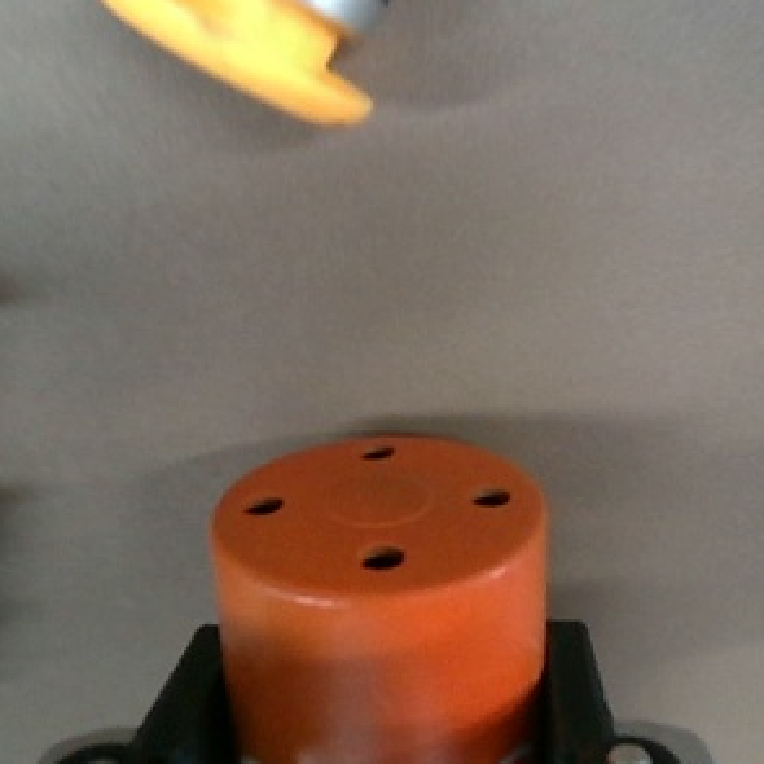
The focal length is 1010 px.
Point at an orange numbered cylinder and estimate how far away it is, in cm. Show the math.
Pixel: (376, 560)
Opposite edges: (226, 673), (539, 673)
Apparent span = 539 - 226 = 313 px
Physical span ~ 4.1 cm
Distance = focal length * physical span / apparent span = 1010 * 4.1 / 313 = 13.2 cm
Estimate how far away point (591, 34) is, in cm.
14.4
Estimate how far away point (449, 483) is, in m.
0.146
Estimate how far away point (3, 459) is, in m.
0.164
